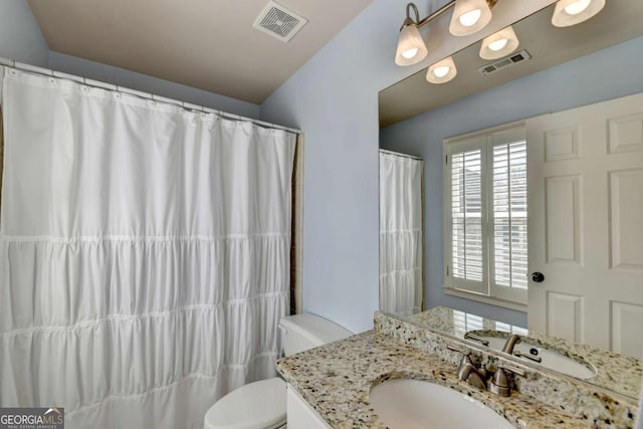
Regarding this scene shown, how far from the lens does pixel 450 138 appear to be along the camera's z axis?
0.99 metres

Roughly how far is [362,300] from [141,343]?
1101 mm

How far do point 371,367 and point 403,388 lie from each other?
4.2 inches

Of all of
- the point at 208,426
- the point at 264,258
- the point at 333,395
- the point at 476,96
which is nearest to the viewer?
the point at 333,395

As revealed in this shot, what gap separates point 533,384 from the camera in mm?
692

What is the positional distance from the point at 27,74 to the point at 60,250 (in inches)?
28.6

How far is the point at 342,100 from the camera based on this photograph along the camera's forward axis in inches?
57.2

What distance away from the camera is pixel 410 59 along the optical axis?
3.34ft

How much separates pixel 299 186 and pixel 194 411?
55.3 inches

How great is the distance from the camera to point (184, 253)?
57.1 inches

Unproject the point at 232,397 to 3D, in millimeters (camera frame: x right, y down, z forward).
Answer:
(-431, 885, 1303)

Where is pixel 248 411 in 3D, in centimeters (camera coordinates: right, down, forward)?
(-33, 89, 121)

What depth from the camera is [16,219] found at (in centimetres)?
108

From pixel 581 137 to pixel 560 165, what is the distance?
77mm

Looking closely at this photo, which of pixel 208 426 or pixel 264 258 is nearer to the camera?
pixel 208 426

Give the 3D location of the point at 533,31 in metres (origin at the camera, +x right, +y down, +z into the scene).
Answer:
(0.61, -0.53, 0.77)

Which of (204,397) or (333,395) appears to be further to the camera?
(204,397)

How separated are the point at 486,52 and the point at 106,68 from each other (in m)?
2.23

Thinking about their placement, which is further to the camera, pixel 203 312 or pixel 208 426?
pixel 203 312

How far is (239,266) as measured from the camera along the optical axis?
161 centimetres

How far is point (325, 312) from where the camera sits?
5.13ft

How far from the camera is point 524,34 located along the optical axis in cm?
79

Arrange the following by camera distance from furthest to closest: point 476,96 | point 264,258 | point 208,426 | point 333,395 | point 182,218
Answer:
point 264,258 → point 182,218 → point 208,426 → point 476,96 → point 333,395
